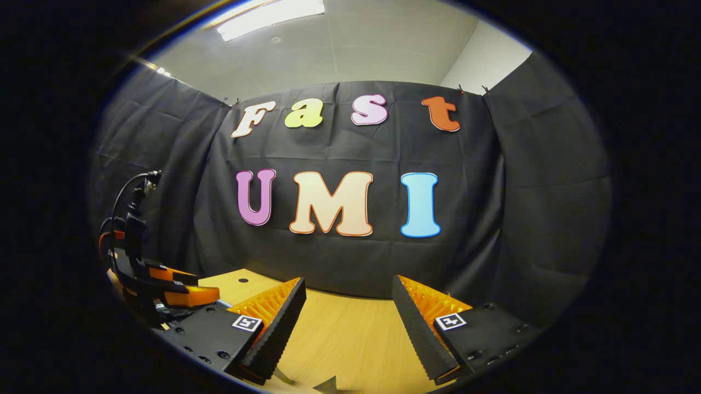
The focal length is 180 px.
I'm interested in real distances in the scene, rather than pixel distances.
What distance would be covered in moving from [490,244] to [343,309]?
2.466ft

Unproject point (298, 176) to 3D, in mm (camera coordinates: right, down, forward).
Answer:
(-249, -135, 795)

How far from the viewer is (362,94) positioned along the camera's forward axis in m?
0.846

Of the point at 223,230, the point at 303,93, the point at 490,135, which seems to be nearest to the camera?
the point at 490,135

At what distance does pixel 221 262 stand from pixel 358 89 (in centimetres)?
145.4

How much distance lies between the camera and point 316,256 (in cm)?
74.9

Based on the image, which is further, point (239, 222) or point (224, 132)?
point (224, 132)

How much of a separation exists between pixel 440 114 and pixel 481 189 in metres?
0.494

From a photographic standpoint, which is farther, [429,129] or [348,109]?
[348,109]

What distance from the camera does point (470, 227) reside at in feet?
2.136

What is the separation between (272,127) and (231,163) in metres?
0.349

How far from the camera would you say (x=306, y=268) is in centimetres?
75.1

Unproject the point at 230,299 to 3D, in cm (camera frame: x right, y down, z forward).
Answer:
(-49.4, 45.8, 48.2)

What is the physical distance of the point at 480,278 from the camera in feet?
1.996

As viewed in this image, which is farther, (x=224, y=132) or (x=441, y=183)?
(x=224, y=132)

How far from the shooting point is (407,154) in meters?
0.753

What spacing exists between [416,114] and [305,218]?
32.15 inches

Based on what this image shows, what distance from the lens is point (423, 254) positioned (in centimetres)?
67.7

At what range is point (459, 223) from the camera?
0.661 metres

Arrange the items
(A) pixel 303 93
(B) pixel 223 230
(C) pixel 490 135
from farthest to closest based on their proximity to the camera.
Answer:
(A) pixel 303 93
(B) pixel 223 230
(C) pixel 490 135

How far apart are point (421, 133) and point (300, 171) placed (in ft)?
2.058

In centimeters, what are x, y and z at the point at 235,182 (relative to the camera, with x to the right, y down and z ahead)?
(-65.2, -12.3, 82.9)

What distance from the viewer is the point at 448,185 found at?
0.696 m
